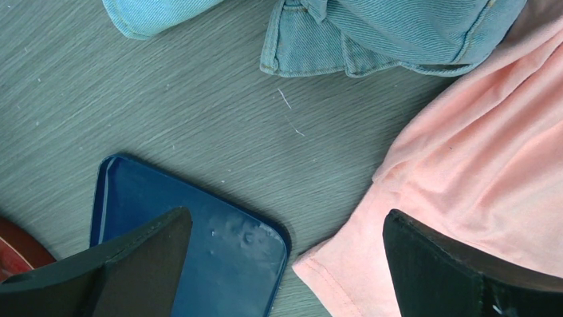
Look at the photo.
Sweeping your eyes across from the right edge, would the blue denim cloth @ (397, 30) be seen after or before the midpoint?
Before
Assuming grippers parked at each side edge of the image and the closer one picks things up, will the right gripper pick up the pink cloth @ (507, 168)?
Yes
